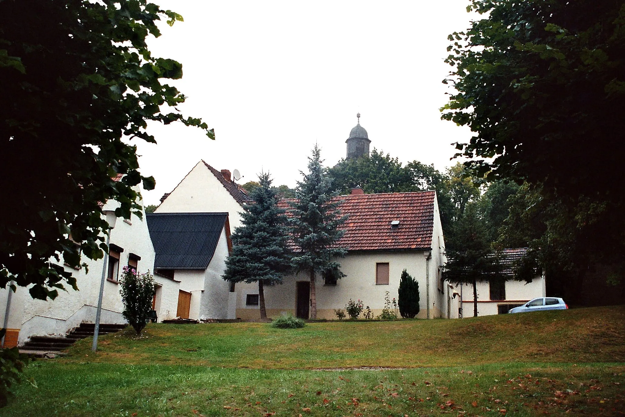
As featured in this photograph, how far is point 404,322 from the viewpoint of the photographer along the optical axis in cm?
2684

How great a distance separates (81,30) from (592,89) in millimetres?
7316

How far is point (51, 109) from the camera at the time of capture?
5.37m

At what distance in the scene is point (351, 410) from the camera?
1020cm

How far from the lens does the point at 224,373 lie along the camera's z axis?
1383 cm

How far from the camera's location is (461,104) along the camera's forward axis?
35.9ft

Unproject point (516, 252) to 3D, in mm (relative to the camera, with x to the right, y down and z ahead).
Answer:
(14157, 3013, 42750)

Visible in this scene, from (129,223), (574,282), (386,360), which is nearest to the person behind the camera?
(386,360)

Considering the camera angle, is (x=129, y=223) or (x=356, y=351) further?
(x=129, y=223)

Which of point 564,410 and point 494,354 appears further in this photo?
point 494,354

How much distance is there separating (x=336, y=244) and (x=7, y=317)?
1927 cm

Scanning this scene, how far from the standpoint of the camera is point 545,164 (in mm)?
10266

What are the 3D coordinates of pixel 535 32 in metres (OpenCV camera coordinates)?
(3.77, -2.97, 10.45)

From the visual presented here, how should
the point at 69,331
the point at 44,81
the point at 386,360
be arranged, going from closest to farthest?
the point at 44,81 → the point at 386,360 → the point at 69,331

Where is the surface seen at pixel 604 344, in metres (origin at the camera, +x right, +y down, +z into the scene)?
(9.23, 4.30, 19.48)

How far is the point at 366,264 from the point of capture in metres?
34.2

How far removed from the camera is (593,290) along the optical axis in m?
38.2

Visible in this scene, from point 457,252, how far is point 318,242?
780 cm

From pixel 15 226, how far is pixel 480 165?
8.44 meters

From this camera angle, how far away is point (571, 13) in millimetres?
10164

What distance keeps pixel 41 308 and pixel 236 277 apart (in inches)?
518

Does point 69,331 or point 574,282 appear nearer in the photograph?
point 69,331

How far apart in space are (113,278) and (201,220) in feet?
31.3
